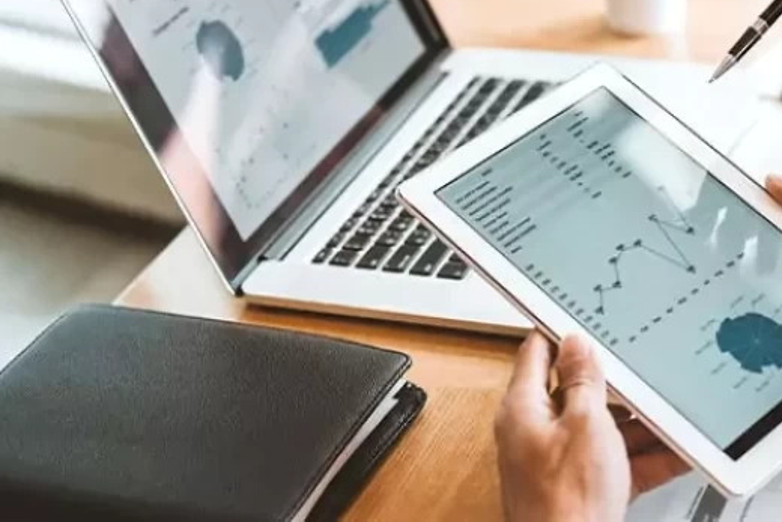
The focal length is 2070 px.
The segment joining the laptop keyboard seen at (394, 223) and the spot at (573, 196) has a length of 0.2 m.
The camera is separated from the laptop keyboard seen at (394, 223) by 1.4 m.
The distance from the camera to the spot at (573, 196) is 1.3 m.
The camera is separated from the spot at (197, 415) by 1.3 m.
